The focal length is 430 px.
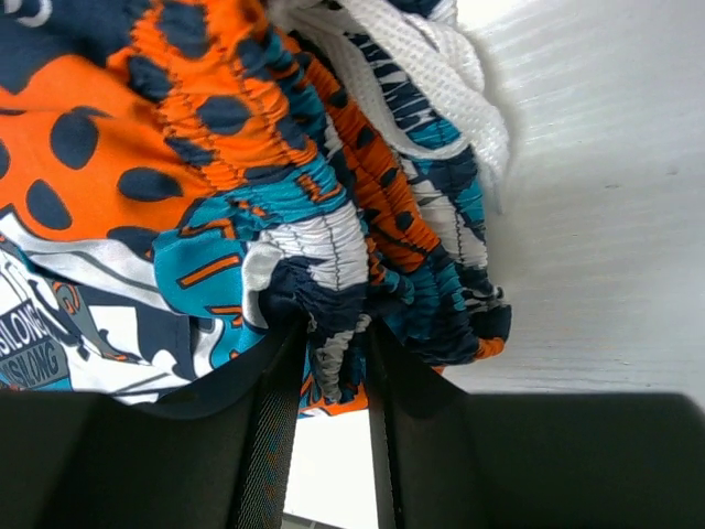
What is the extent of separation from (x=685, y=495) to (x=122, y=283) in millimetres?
160

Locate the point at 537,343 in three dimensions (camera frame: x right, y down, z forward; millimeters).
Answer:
(59, 23, 139)

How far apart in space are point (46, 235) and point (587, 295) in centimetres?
16.2

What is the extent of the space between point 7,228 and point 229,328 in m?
0.075

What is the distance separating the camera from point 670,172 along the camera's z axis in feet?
0.313

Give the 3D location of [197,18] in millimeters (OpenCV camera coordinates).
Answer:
(-30, -49, 82)

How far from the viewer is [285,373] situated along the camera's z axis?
0.351 feet

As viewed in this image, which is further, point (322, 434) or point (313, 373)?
point (322, 434)

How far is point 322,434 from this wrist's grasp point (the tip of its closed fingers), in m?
0.111

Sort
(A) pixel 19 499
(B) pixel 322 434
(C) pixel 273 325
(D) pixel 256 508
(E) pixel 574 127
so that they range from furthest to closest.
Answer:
1. (B) pixel 322 434
2. (C) pixel 273 325
3. (E) pixel 574 127
4. (D) pixel 256 508
5. (A) pixel 19 499

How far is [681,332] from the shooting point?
0.117m

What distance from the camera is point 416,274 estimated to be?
126 mm

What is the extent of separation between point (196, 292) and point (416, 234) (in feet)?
0.245

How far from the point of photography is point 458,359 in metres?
0.134

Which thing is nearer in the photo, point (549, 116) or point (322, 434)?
point (549, 116)

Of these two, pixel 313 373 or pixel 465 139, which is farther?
pixel 313 373

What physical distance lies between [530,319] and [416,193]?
54 millimetres

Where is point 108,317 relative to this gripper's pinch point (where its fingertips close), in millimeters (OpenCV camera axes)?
(-98, 3, 33)

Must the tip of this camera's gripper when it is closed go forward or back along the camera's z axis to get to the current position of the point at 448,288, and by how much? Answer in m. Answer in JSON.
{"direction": "back", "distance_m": 0.023}

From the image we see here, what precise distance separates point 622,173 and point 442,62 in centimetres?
4.9

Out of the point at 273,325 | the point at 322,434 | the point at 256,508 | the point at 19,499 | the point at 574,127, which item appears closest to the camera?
the point at 19,499

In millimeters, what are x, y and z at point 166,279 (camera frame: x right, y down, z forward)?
(-60, 3, 139)

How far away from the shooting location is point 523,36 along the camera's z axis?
0.299 ft

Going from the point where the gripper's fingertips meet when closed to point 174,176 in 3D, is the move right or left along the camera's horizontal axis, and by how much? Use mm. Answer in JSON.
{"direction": "left", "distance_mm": 40}

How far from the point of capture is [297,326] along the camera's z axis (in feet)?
0.419

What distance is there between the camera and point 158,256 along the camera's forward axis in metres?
0.135

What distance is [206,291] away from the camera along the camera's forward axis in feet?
0.465
